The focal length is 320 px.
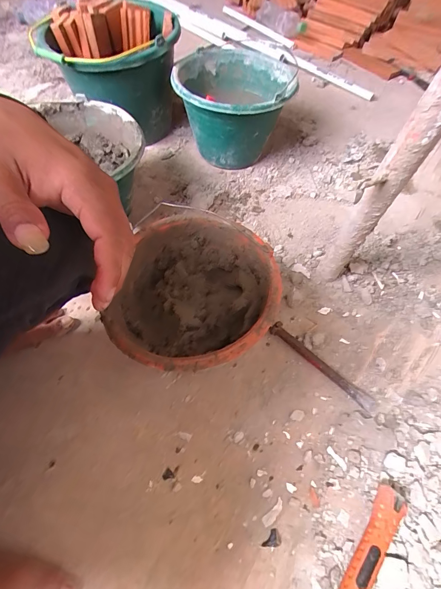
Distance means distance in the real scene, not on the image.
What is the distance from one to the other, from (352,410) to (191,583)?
32.0 centimetres

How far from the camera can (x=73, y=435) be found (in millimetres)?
476

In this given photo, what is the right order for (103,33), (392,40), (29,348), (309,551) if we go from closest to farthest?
(309,551)
(29,348)
(103,33)
(392,40)

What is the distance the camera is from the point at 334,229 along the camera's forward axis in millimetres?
710

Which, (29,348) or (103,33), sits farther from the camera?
(103,33)

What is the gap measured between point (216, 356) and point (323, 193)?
1.840 feet

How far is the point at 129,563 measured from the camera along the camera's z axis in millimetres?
404

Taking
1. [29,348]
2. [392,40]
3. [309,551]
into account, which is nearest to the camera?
[309,551]

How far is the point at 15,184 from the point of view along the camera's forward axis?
0.19m

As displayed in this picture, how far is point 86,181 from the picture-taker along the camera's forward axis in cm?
19.8

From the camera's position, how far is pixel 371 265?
2.130 ft

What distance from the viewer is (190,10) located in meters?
1.29

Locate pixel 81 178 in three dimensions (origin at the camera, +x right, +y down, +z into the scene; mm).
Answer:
(-86, -72, 197)

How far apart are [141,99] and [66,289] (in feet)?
1.97

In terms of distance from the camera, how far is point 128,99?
710 mm

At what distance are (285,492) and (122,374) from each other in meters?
0.30

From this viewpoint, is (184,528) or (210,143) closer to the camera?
(184,528)

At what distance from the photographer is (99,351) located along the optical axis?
1.774 feet

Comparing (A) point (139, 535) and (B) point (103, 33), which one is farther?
(B) point (103, 33)

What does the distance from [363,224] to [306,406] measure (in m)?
0.30

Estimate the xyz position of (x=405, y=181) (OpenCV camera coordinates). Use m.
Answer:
(0.245, -0.149, 0.422)

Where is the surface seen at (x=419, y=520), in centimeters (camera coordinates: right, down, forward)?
(26.7, 30.2, 42.8)

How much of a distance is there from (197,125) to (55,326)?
522 millimetres
